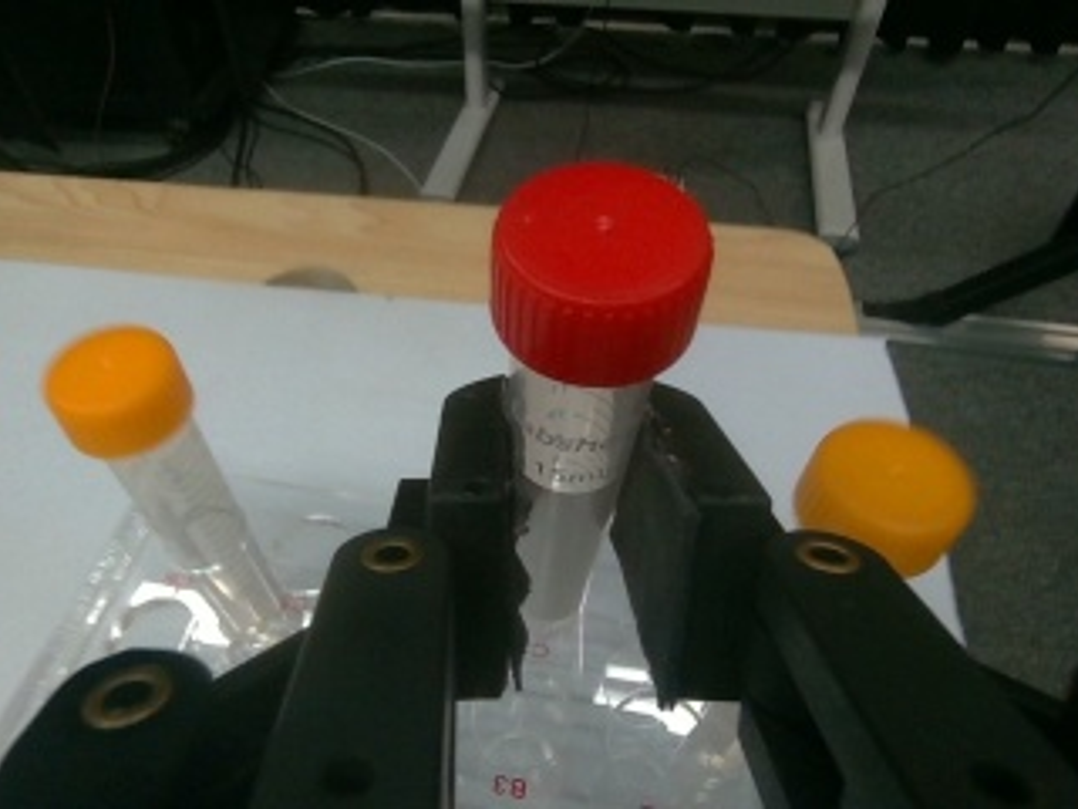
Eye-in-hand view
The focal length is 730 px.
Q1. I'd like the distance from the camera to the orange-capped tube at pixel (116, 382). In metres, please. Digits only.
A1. 0.115

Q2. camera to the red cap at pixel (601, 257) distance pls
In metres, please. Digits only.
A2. 0.064

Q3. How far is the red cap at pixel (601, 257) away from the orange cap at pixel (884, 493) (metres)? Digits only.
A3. 0.059

